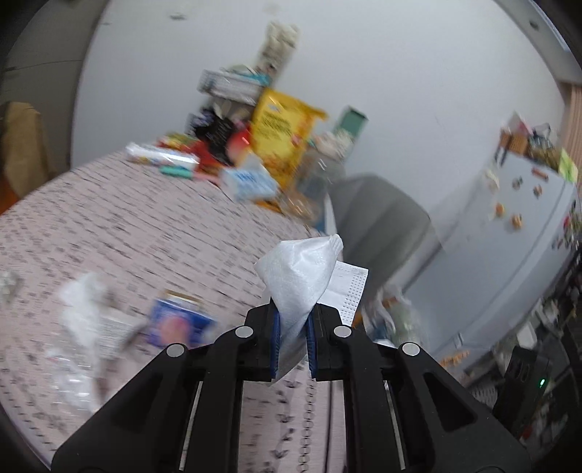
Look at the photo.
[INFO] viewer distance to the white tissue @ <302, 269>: 9.3 cm
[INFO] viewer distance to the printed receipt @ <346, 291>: 12.5 cm
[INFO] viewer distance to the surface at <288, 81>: 79.1 cm
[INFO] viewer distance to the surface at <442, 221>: 96.7 cm
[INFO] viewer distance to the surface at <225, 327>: 25.9 cm
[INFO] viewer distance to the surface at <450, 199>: 91.9 cm
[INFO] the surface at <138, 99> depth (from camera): 84.8 cm
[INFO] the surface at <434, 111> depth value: 75.0 cm
